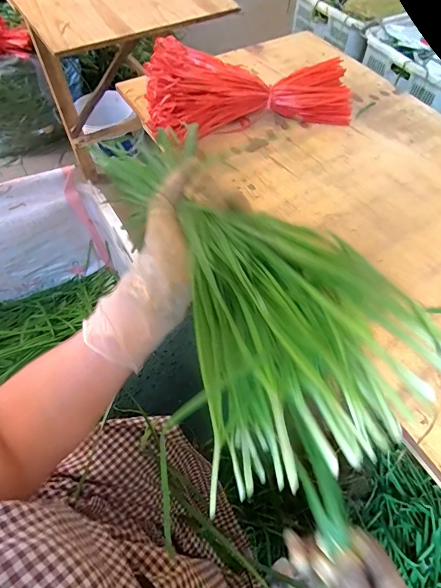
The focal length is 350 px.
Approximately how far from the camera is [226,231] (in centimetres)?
28.2

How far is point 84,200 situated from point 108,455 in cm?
62.2

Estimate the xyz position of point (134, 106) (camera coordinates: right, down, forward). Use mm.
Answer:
(-149, -324, 603)

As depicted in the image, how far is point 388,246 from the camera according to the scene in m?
0.452

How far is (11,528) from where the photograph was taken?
0.712 ft

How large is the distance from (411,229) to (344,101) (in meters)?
0.259

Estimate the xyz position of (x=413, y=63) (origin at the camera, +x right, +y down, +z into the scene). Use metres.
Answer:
(0.692, -0.826, 1.255)

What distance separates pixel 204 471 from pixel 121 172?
424 millimetres

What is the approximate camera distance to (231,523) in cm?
56.2

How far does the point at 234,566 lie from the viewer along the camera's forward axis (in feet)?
1.656

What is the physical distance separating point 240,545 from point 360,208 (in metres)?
0.538

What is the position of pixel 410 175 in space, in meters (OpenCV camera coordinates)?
(0.286, -0.179, 0.527)

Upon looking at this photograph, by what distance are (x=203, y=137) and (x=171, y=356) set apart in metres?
0.344

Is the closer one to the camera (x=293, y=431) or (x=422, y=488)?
(x=293, y=431)

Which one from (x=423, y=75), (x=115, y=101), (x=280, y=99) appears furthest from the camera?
(x=115, y=101)

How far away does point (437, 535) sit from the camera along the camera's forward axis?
722 mm

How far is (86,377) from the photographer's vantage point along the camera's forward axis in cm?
29.8

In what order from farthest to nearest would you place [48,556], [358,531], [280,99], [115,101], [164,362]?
[115,101] → [280,99] → [164,362] → [358,531] → [48,556]

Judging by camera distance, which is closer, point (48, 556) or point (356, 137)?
point (48, 556)

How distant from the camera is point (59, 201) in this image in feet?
2.673

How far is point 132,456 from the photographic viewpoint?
0.425 metres

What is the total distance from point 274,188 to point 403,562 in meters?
0.804

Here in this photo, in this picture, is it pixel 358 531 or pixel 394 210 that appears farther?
pixel 394 210
